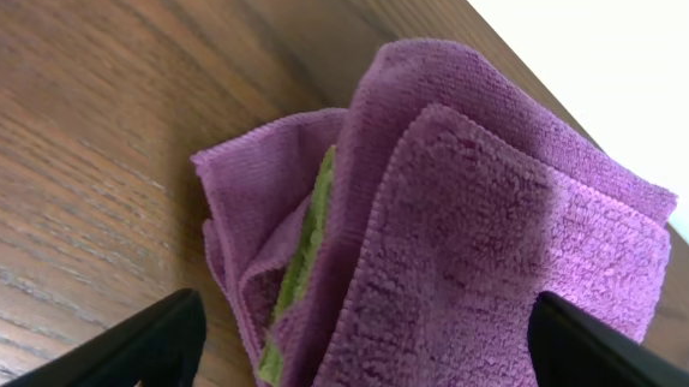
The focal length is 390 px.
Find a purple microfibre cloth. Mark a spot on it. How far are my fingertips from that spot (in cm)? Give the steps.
Where the fingertips would meet: at (359, 309), depth ≈ 9.5 cm
Purple microfibre cloth: at (456, 231), depth ≈ 11.8 cm
Ahead = object depth - fingertip depth = 11.8 - 9.5 = 2.3 cm
Right of the fingertips ≈ 2.9 cm
Down from the fingertips ≈ -1.6 cm
Distance = sqrt(ahead^2 + right^2 + down^2) = sqrt(2.3^2 + 2.9^2 + (-1.6)^2) = 4.0 cm
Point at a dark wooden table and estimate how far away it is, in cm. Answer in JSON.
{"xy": [85, 112], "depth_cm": 15.4}
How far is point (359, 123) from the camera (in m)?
0.119
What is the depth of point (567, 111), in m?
0.314
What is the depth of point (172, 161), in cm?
16.7
